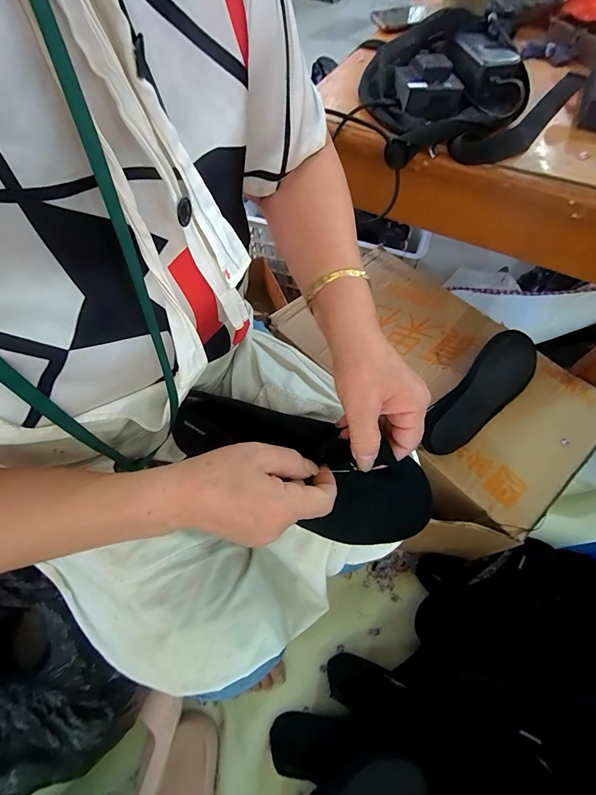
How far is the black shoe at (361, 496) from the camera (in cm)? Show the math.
Edges: (172, 428), (432, 512)
Real size across the view ≈ 25.0 cm
Size in the image = √((432 - 172)² + (512 - 428)²) = 273 px
Focal length ≈ 360 px
Distance = focal length · real size / size in the image = 360 · 25.0 / 273 = 33.0 cm
